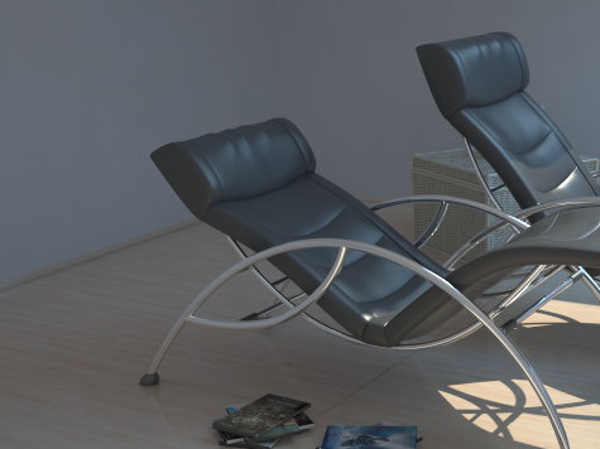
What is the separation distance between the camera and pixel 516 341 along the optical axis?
185 inches

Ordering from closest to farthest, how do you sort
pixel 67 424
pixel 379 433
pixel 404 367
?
pixel 379 433
pixel 67 424
pixel 404 367

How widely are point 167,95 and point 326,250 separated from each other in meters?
2.77

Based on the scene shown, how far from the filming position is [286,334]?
4930 mm

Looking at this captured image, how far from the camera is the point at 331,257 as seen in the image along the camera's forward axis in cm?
421

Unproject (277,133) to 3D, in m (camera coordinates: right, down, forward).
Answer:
(-0.09, -0.38, 4.60)

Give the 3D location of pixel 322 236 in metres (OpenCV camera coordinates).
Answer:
(0.09, 0.04, 4.31)

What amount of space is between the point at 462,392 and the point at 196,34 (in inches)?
136

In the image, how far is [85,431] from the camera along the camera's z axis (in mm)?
4032

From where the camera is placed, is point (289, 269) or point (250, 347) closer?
point (289, 269)

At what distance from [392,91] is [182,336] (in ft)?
9.26

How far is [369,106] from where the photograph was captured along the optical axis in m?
7.32

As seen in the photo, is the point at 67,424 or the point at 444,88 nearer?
the point at 67,424

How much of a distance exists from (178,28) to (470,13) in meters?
1.78

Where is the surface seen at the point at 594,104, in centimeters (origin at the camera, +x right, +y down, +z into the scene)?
(173, -71, 646)

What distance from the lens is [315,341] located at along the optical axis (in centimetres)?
483

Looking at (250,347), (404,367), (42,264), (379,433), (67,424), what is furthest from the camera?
(42,264)

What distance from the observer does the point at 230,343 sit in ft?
15.9

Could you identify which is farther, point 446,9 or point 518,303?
point 446,9

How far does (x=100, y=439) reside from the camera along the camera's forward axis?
3961mm

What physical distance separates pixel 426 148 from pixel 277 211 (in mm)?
3001

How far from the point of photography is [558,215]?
13.1 ft

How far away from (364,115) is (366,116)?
2 centimetres
